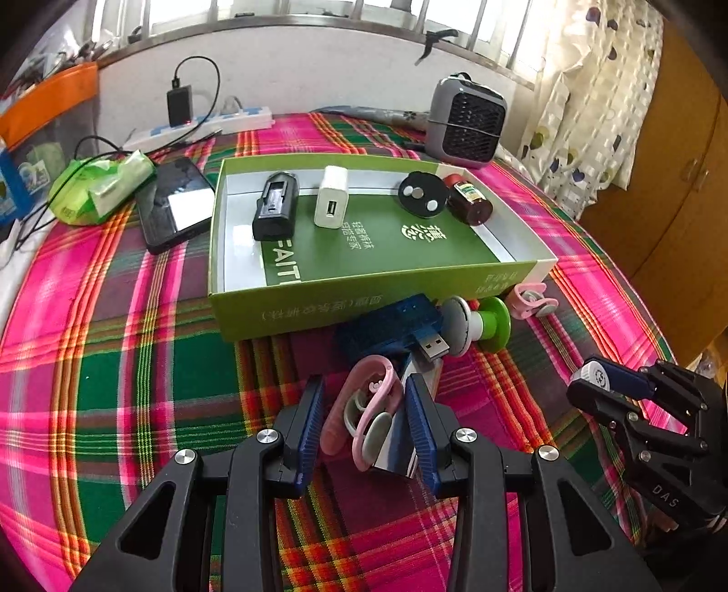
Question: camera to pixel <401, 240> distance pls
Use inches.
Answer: 8.1 inches.

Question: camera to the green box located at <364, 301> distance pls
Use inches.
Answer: 5.4 inches.

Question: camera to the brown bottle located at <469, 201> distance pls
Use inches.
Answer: 9.0 inches.

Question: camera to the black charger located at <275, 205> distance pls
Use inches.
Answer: 6.6 inches.

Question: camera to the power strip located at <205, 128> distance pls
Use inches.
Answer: 12.3 inches.

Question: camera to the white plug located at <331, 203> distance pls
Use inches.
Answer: 7.1 inches.

